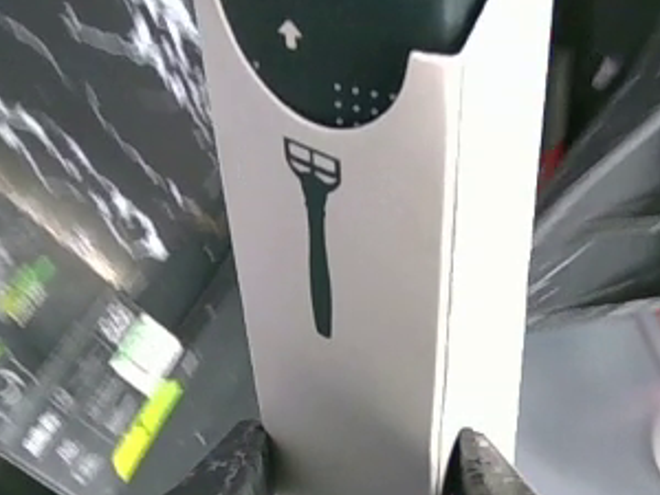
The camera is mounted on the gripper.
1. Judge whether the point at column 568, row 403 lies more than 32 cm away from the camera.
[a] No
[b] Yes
b
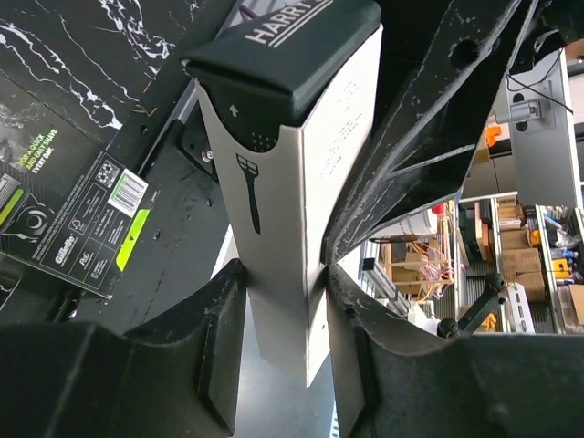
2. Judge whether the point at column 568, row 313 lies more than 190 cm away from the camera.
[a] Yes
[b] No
a
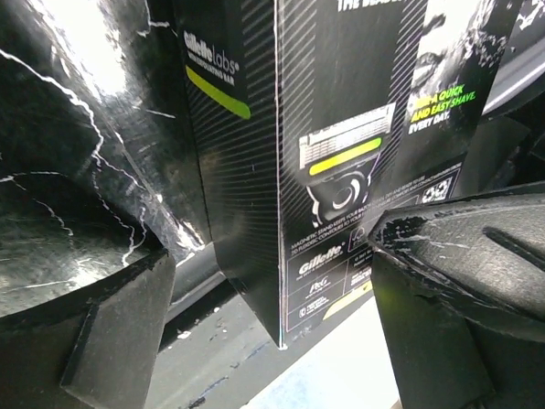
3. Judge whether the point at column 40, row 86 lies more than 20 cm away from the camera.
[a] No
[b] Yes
a
